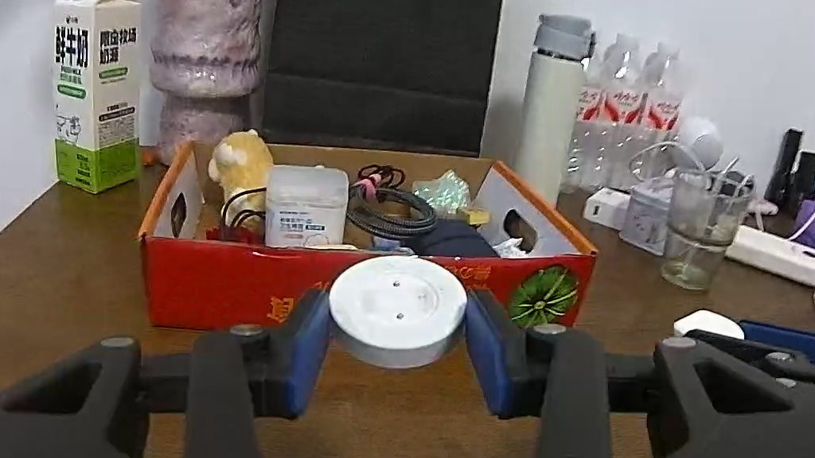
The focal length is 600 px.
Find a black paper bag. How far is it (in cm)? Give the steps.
Pixel: (387, 15)
Opposite edges: (274, 18), (494, 49)
Apparent span = sqrt((494 - 274)**2 + (49 - 18)**2) = 222 px
True span ~ 24.5 cm
Depth = focal length * true span / apparent span = 600 * 24.5 / 222 = 66.2 cm
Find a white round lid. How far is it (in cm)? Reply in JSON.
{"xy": [395, 306], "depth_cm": 13.7}
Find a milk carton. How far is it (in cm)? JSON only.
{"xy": [95, 19], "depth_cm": 51.4}
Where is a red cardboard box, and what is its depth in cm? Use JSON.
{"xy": [200, 285], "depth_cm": 37.1}
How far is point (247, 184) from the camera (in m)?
0.514
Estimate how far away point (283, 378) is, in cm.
9.6
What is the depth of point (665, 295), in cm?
52.4
